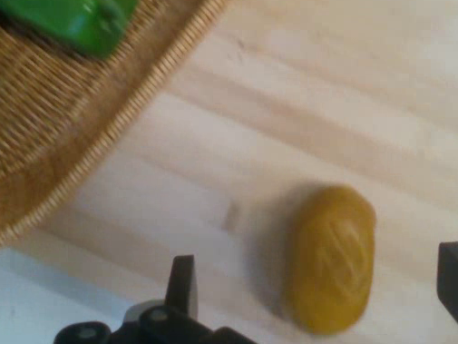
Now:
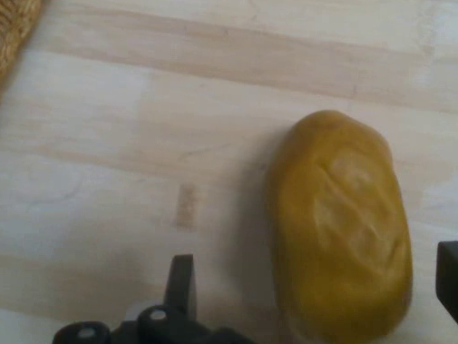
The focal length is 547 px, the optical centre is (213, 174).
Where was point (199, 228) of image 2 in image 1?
[238, 234]
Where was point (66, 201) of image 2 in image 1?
[153, 195]
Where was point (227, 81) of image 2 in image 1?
[280, 141]
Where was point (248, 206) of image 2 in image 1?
[274, 228]
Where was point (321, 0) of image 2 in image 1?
[357, 103]
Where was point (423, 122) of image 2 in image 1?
[402, 203]
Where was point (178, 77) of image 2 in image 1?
[248, 130]
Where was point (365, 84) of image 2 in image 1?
[372, 168]
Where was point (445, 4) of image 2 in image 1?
[439, 128]
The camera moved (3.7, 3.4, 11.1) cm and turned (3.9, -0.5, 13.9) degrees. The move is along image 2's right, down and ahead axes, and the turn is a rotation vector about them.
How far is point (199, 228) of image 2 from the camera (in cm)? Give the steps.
In image 1: (238, 234)
Lens distortion: small
With the camera's turn undone = (238, 234) rotated by (-3.9, 0.5, -13.9) degrees = (261, 263)
Shift in x = 261 − 199 = 62 px
Pixels from centre = 261 − 213 = 48 px
Depth = (focal length × move right − pixels from centre × move ahead) ÷ shift = (547 × 3.7 − 48 × 11.1) ÷ 62 = (2023.9 − 532.8) ÷ 62 = 1491.1 ÷ 62 = 24.0 cm
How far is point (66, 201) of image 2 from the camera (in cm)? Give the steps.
In image 1: (153, 195)
Lens distortion: small
With the camera's turn undone = (153, 195) rotated by (-3.9, 0.5, -13.9) degrees = (169, 245)
Shift in x = 169 − 66 = 103 px
Pixels from centre = 169 − 213 = -44 px
Depth = (focal length × move right − pixels from centre × move ahead) ÷ shift = (547 × 3.7 − (-44) × 11.1) ÷ 103 = (2023.9 − (-488.4)) ÷ 103 = 2512.3 ÷ 103 = 24.4 cm
